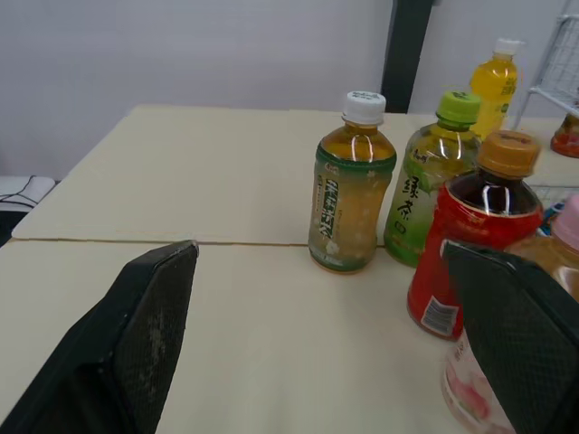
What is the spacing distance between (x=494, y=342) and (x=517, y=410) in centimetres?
1.4

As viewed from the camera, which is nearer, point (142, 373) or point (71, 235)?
point (142, 373)

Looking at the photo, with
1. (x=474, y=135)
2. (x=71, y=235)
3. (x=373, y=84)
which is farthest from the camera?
(x=373, y=84)

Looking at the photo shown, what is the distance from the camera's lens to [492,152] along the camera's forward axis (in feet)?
0.662

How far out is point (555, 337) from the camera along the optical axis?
0.062 metres

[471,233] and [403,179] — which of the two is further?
[403,179]

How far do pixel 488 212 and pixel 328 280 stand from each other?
16.0cm

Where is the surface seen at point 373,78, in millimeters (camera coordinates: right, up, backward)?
(186, 317, -804)

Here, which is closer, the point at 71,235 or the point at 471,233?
the point at 471,233

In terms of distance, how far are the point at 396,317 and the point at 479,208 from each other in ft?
0.417

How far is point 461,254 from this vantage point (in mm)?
95

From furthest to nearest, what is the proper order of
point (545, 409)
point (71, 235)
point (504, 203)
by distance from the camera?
point (71, 235) > point (504, 203) > point (545, 409)

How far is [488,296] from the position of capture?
0.265 feet

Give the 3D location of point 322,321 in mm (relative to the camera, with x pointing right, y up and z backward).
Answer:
(26, -84, -293)

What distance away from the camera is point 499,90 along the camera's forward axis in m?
0.486

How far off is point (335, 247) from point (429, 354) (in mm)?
111

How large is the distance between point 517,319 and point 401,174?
25.4 centimetres

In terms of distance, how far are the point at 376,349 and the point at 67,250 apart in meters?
0.306

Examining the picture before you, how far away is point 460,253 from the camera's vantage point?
95 millimetres

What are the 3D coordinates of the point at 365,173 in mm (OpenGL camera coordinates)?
(55, 33, -262)

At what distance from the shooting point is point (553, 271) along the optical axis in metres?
0.172

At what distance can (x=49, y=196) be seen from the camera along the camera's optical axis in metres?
0.424

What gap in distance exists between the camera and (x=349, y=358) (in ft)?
0.867
